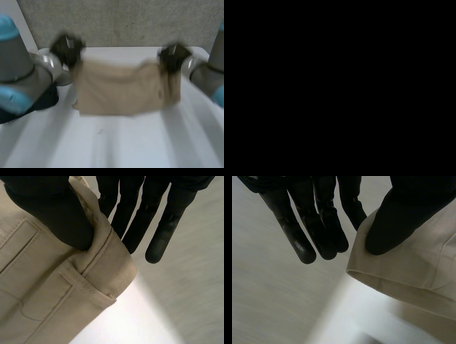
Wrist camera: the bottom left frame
Q: Which is the far one, the spot at column 132, row 337 or the spot at column 196, row 286?
A: Of the spot at column 132, row 337 and the spot at column 196, row 286, the camera is farther from the spot at column 196, row 286.
Q: Tell me how far into the scene the spot at column 200, row 300 sits, measured from the camera. Give it in centimeters. A rough figure will do.
A: Measured from the camera, the spot at column 200, row 300 is 54 centimeters away.
Q: How far away does the spot at column 209, row 244 sit from the point where this was shot? Give it in centimeters. A rough figure will do.
A: From where the picture was taken, the spot at column 209, row 244 is about 50 centimeters away.
Q: Note to self: check how much farther the spot at column 166, row 295 is from the camera than the spot at column 208, row 197. Give it in centimeters. A rough figure will do.
A: The spot at column 166, row 295 is farther from the camera than the spot at column 208, row 197 by 12 centimeters.
Q: How much is the distance from the spot at column 200, row 300 to the spot at column 196, row 286? Give it in centimeters. A rough figure will do.
A: A string stretched from the spot at column 200, row 300 to the spot at column 196, row 286 would measure 6 centimeters.
Q: depth of the spot at column 137, row 249
Give it in centimeters. A rough figure will do.
A: The camera depth at the spot at column 137, row 249 is 65 centimeters.
